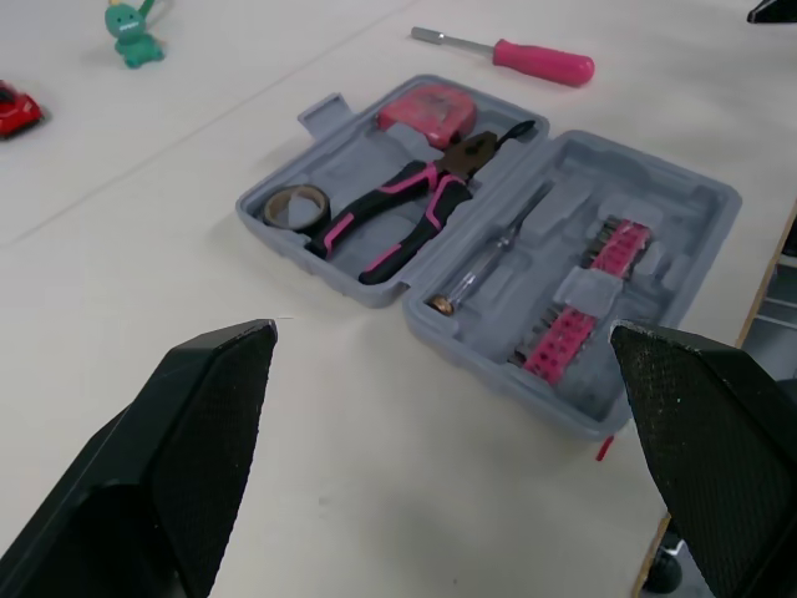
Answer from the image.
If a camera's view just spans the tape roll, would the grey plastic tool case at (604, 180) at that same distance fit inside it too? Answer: no
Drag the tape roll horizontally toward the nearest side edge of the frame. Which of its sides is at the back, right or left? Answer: right
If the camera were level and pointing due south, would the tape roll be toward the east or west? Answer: east
